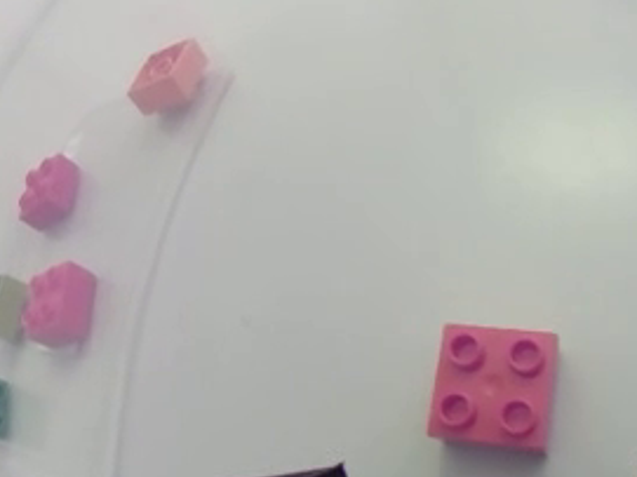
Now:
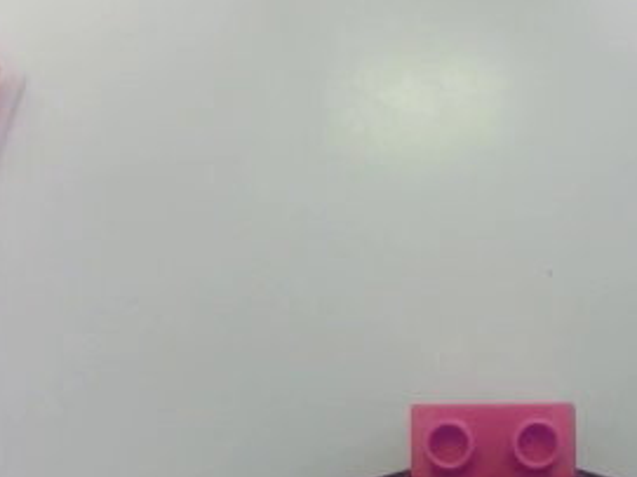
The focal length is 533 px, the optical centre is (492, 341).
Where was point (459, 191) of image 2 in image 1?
[592, 201]
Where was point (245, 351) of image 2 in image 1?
[410, 299]
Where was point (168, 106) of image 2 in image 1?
[363, 112]
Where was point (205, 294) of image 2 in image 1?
[383, 255]
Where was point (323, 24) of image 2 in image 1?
[493, 64]
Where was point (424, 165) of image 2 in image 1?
[566, 179]
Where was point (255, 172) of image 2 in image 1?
[433, 170]
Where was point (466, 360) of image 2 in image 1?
[582, 327]
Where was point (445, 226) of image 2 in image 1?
[578, 226]
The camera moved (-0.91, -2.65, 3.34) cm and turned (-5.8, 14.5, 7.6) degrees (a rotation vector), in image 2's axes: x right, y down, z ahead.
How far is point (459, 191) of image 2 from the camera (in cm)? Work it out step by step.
In image 1: (592, 201)
Lens distortion: small
With the camera's turn undone = (592, 201) rotated by (5.8, -14.5, -7.6) degrees = (434, 140)
Shift in y = 140 - 191 = -51 px
Pixels from centre = 140 - 341 = -201 px
Depth = (focal length × move down - pixels from centre × move ahead) / shift = (533 × (-2.65) - (-201) × 3.34) / (-51) = (-1412.45 - (-671.34)) / (-51) = -741.11 / (-51) = 14.5 cm
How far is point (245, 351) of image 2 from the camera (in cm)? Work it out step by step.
In image 1: (410, 299)
Lens distortion: too large to triangulate
Estimated depth ≈ 12.5 cm
